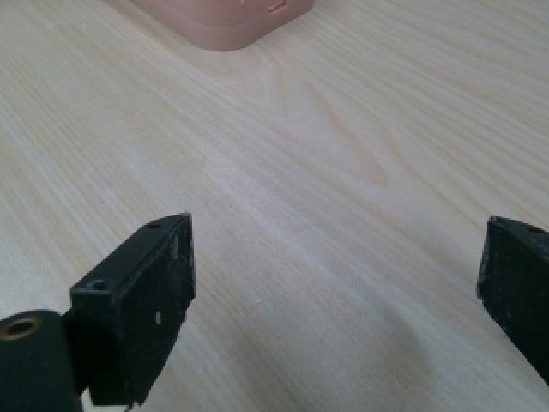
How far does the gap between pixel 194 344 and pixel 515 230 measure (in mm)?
96

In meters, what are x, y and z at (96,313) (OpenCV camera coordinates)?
(-0.029, 0.018, 0.064)

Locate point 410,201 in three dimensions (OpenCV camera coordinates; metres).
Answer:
(0.055, -0.002, 0.145)

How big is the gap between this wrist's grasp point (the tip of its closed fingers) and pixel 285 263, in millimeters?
27

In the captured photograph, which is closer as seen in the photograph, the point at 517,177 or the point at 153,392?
the point at 153,392

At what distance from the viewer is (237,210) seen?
0.472 ft

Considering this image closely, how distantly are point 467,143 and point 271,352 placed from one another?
12.2cm

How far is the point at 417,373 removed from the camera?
11.3 centimetres

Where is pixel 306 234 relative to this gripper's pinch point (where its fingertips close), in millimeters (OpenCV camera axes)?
(-4, 2, 27)

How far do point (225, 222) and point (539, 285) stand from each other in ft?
0.329

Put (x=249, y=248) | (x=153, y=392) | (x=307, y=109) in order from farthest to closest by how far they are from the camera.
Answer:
(x=307, y=109), (x=249, y=248), (x=153, y=392)

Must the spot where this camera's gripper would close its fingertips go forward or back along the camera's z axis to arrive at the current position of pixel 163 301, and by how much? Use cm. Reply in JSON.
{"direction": "back", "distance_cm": 3.2}

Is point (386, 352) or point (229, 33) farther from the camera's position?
point (229, 33)

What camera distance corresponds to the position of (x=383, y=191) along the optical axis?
14.8 centimetres

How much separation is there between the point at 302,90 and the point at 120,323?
142 millimetres

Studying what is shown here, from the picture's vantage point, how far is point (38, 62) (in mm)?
187

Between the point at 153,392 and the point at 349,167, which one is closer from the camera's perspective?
the point at 153,392

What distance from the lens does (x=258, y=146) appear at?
16.0 cm

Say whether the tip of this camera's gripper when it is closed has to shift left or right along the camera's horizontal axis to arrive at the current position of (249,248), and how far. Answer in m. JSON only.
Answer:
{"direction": "left", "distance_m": 0.025}

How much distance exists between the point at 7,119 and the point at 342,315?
162mm

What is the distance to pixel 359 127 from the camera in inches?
6.52

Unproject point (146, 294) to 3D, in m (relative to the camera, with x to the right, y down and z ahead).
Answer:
(-0.024, 0.017, 0.072)

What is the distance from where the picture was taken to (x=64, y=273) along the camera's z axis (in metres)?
0.131

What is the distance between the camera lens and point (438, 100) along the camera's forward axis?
0.573 ft

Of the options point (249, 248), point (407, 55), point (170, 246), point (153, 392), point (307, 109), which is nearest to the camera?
point (170, 246)

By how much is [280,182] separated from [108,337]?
96mm

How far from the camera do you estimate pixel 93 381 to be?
68 millimetres
